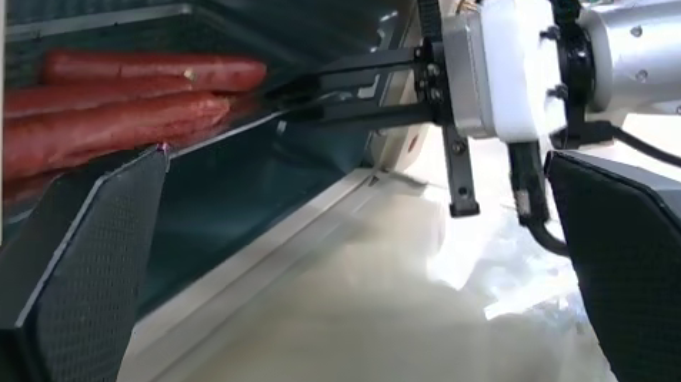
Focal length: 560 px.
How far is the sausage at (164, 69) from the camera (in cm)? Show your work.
Physical size ≈ 11.8 cm
Endpoints: (43, 64), (266, 75)
Size in the image = √((266 − 43)² + (75 − 64)²) = 223 px
Depth = focal length × physical size / size in the image = 560 × 11.8 / 223 = 29.6 cm
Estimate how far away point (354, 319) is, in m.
0.29
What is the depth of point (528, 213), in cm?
23.6
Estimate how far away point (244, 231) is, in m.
0.33
